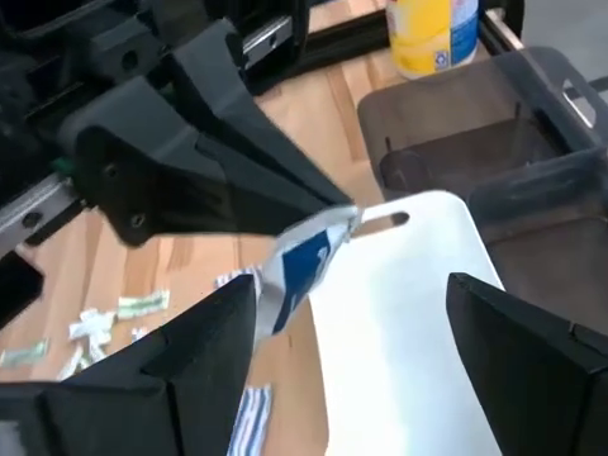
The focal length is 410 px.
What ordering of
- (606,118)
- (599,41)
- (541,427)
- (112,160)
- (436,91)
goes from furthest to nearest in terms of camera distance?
(599,41) → (436,91) → (606,118) → (112,160) → (541,427)

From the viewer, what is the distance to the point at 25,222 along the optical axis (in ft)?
0.416

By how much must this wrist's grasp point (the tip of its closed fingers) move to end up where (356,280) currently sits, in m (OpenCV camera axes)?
(0.034, 0.031, 0.278)

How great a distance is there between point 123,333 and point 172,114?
14.37 inches

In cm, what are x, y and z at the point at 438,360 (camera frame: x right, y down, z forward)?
(10.9, 10.6, 32.7)

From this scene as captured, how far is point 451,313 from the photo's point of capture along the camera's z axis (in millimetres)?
104

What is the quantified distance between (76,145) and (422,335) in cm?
30.2

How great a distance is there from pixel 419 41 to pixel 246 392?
1.397 ft

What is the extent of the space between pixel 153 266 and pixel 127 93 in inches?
15.02

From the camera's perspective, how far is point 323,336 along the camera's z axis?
0.336 m

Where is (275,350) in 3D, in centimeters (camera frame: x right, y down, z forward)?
(-2.5, 11.0, 37.4)

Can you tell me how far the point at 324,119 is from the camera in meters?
0.539

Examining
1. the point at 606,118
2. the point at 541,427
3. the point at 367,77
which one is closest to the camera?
the point at 541,427

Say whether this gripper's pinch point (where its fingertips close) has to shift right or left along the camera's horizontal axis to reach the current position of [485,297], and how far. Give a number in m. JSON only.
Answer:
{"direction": "right", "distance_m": 0.024}

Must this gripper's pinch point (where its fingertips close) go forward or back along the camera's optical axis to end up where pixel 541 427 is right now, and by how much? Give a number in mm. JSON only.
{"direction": "back", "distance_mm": 40}

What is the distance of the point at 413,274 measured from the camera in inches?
14.72

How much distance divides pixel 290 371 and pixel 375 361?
0.244 feet

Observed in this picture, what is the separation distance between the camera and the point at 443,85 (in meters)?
0.416

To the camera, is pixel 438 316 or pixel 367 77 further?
pixel 367 77

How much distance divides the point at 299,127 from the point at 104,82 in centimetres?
43.2

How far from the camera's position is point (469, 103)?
43.1cm

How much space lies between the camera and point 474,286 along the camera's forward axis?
0.094 metres

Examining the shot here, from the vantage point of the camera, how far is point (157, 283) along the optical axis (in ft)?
1.501

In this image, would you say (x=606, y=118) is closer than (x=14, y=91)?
No

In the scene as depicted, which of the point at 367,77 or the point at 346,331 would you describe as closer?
the point at 346,331

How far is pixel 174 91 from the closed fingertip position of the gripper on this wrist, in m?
0.088

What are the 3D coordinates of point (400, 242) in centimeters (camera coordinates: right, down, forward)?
(8.7, 1.3, 36.5)
